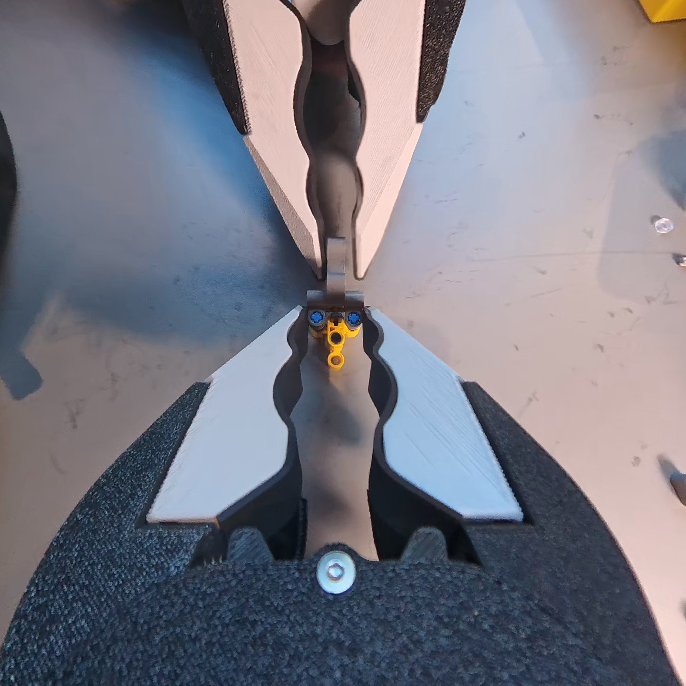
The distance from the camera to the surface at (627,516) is 157 mm.
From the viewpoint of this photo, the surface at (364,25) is 117 mm away.
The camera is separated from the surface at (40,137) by 186 mm.
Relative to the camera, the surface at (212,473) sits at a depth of 70 mm.
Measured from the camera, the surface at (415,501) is 67 mm away.
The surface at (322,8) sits 133 mm from the camera.
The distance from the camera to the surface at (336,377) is 165 mm.
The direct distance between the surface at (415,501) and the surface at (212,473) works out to 40 mm.
